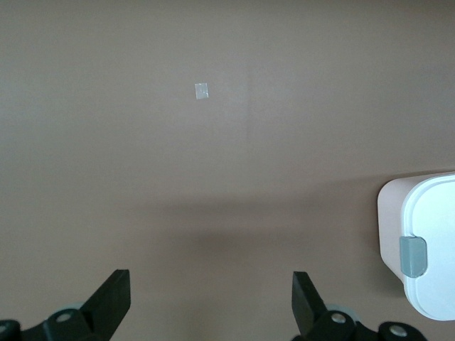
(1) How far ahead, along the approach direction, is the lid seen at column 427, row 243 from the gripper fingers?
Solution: About 26.1 centimetres.
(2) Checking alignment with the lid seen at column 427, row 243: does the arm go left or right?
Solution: Right.
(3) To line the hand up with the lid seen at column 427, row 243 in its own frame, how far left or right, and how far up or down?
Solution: Right 32.1 centimetres, down 7.1 centimetres.
